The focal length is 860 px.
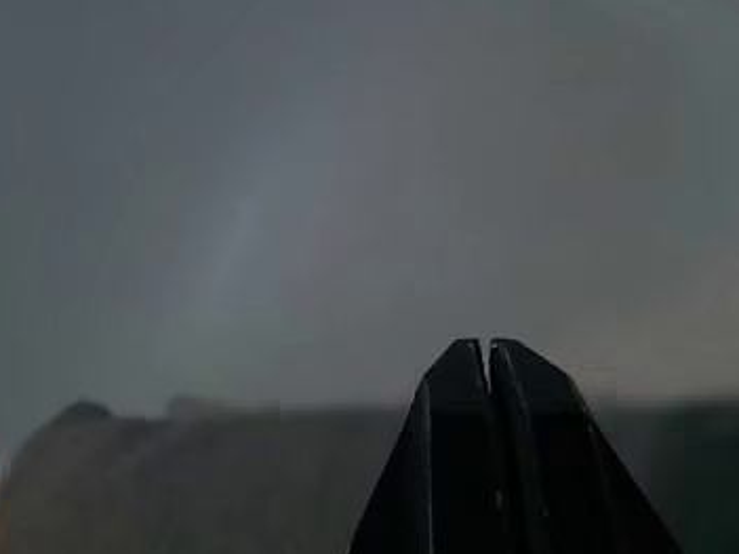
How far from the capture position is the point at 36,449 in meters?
0.38

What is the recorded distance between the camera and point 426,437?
0.09m

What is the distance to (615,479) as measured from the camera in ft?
0.27

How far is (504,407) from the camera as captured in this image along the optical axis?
0.309 ft

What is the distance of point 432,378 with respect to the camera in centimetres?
10.0

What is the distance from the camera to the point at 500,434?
0.294 feet

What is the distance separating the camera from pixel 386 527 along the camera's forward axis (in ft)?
0.27

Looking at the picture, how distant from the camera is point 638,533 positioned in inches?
2.95

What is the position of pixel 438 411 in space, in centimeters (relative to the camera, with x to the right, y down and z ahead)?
(0.8, 1.4, 9.2)

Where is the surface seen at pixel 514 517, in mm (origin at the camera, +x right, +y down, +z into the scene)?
(13, 22, 78)

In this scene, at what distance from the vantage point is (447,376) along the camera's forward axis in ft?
0.33
